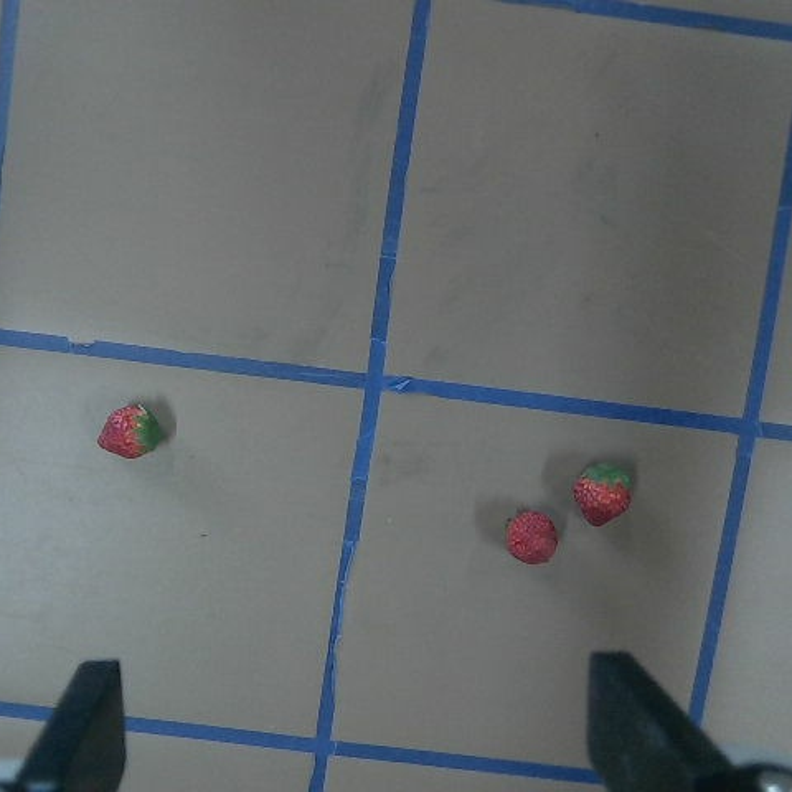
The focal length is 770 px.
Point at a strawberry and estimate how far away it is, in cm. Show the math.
Location: (604, 485)
Endpoints: (579, 504), (629, 479)
Apparent size = √((629 − 579)² + (504 − 479)²) = 56 px
Real size ≈ 3.3 cm
Depth = focal length × real size ÷ apparent size = 770 × 3.3 ÷ 56 = 45.4 cm
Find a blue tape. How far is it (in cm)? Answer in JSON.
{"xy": [200, 362], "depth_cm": 46.9}
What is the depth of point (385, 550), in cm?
48.1
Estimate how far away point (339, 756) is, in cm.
49.2
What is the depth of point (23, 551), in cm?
47.8
